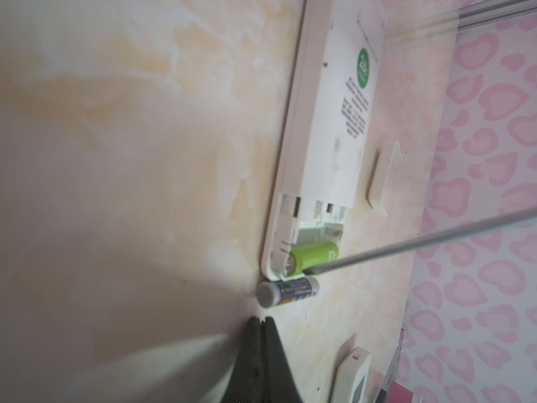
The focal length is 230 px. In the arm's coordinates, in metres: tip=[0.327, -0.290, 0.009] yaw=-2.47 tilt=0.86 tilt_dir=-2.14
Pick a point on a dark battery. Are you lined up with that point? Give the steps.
Dark battery: at (288, 291)
Going straight down, the gripper lands at: (248, 325)
Gap right in the picture ≈ 0.013 m
Gap up in the picture ≈ 0.014 m
Picture right, in the arm's axes = (cos(yaw), sin(yaw)) = (cos(-2.47), sin(-2.47)) = (-0.783, -0.622)
Picture up, in the arm's axes = (-sin(yaw), cos(yaw)) = (0.622, -0.783)
Move = gap right * picture right + gap up * picture up = 0.013 * (-0.783, -0.622) + 0.014 * (0.622, -0.783) = (-0.001, -0.019) m
Goal = tip + move = (0.327, -0.290) + (-0.001, -0.019) = (0.326, -0.309) m
Length of the move = sqrt((-0.001)^2 + (-0.019)^2) = 0.019 m
Lined up (within 0.02 m)? 0.019 < 0.02, so yes
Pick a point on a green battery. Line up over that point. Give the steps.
Green battery: at (314, 256)
Going straight down, the gripper lands at: (248, 325)
Gap right in the picture ≈ 0.027 m
Gap up in the picture ≈ 0.026 m
Picture right, in the arm's axes = (cos(yaw), sin(yaw)) = (cos(-2.47), sin(-2.47)) = (-0.783, -0.622)
Picture up, in the arm's axes = (-sin(yaw), cos(yaw)) = (0.622, -0.783)
Move = gap right * picture right + gap up * picture up = 0.027 * (-0.783, -0.622) + 0.026 * (0.622, -0.783) = (-0.005, -0.037) m
Goal = tip + move = (0.327, -0.290) + (-0.005, -0.037) = (0.322, -0.327) m
Length of the move = sqrt((-0.005)^2 + (-0.037)^2) = 0.037 m
Lined up before the move (within 0.02 m)? 0.037 >= 0.02, so no
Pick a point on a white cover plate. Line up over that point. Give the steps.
White cover plate: at (381, 181)
Going straight down, the gripper lands at: (248, 325)
Gap right in the picture ≈ 0.142 m
Gap up in the picture ≈ 0.045 m
Picture right, in the arm's axes = (cos(yaw), sin(yaw)) = (cos(-2.47), sin(-2.47)) = (-0.783, -0.622)
Picture up, in the arm's axes = (-sin(yaw), cos(yaw)) = (0.622, -0.783)
Move = gap right * picture right + gap up * picture up = 0.142 * (-0.783, -0.622) + 0.045 * (0.622, -0.783) = (-0.083, -0.124) m
Goal = tip + move = (0.327, -0.290) + (-0.083, -0.124) = (0.244, -0.414) m
Length of the move = sqrt((-0.083)^2 + (-0.124)^2) = 0.149 m
Lined up before the move (within 0.02 m)? 0.149 >= 0.02, so no
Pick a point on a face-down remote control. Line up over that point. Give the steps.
Face-down remote control: at (329, 122)
Going straight down, the gripper lands at: (248, 325)
Gap right in the picture ≈ 0.029 m
Gap up in the picture ≈ 0.079 m
Picture right, in the arm's axes = (cos(yaw), sin(yaw)) = (cos(-2.47), sin(-2.47)) = (-0.783, -0.622)
Picture up, in the arm's axes = (-sin(yaw), cos(yaw)) = (0.622, -0.783)
Move = gap right * picture right + gap up * picture up = 0.029 * (-0.783, -0.622) + 0.079 * (0.622, -0.783) = (0.026, -0.080) m
Goal = tip + move = (0.327, -0.290) + (0.026, -0.080) = (0.353, -0.370) m
Length of the move = sqrt(0.026^2 + (-0.080)^2) = 0.084 m
Lined up before the move (within 0.02 m)? 0.084 >= 0.02, so no
